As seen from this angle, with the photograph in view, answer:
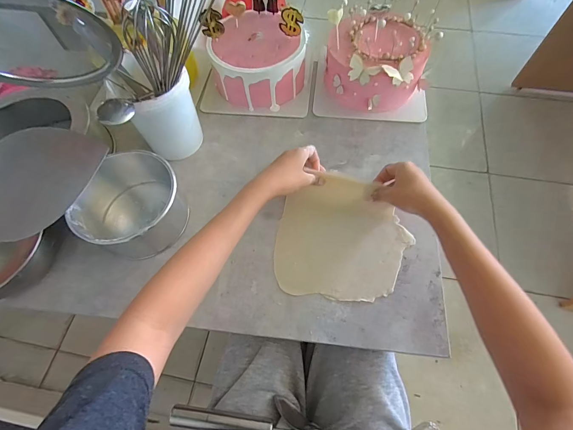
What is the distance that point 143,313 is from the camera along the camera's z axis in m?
0.287

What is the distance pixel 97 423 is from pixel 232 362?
0.270 m

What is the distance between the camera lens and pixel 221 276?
45.1cm

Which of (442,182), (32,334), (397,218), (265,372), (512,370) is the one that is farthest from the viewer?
(442,182)

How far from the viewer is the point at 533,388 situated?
0.258 metres

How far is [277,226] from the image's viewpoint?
0.482m

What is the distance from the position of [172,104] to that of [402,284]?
416 mm

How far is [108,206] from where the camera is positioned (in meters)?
0.502

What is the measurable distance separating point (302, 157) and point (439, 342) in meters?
0.303

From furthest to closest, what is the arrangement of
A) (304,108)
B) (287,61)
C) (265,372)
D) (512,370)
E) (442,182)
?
(442,182)
(304,108)
(287,61)
(265,372)
(512,370)

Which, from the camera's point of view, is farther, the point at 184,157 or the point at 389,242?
the point at 184,157

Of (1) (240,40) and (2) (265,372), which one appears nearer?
(2) (265,372)

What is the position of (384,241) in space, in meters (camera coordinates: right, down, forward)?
(0.147, 0.041, 0.461)

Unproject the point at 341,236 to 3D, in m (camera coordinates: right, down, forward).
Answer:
(0.084, 0.033, 0.473)

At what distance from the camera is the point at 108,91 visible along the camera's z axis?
1.442 feet

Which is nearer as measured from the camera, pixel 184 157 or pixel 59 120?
pixel 184 157

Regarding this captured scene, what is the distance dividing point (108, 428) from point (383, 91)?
571 millimetres

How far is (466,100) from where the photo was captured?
125.4cm

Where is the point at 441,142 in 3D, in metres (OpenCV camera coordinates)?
(0.597, -0.277, 1.184)

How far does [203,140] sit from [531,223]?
1051 millimetres

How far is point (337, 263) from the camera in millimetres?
456

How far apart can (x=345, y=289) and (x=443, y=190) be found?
0.830 meters

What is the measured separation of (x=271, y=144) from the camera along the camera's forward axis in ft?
1.836
